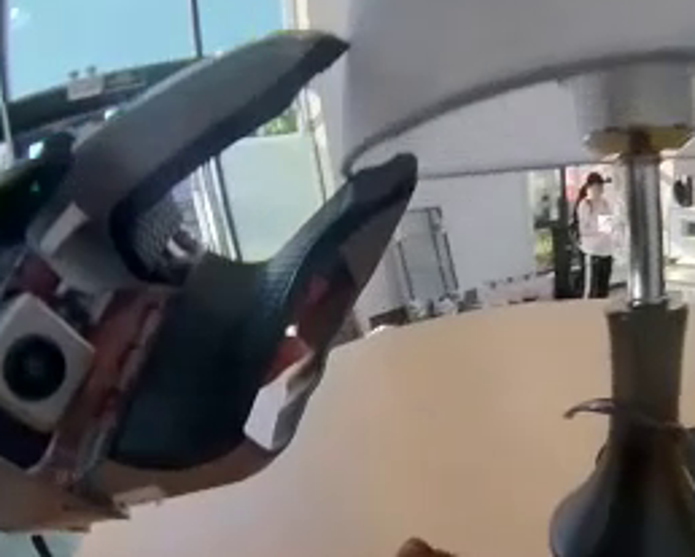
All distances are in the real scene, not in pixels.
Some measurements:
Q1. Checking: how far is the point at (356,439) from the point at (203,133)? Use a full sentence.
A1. The vector from the point at (356,439) to the point at (203,133) has a length of 11.7 in.

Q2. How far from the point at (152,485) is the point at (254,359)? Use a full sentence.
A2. The actual distance between the point at (254,359) and the point at (152,485) is close to 2.3 in.

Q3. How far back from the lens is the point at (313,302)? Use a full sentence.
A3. The point at (313,302) lies at roughly 5.4 in from the camera.

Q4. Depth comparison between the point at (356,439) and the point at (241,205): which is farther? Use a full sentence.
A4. Given the point at (356,439) and the point at (241,205), the farther one from the lens is the point at (241,205).

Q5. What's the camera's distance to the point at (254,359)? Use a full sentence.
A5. The estimated depth of the point at (254,359) from the camera is 5.0 in.

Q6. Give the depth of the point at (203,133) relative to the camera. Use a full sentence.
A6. From the lens, the point at (203,133) is about 4.5 in away.

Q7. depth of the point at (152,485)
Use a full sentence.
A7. Measured from the camera, the point at (152,485) is 5.0 in away.

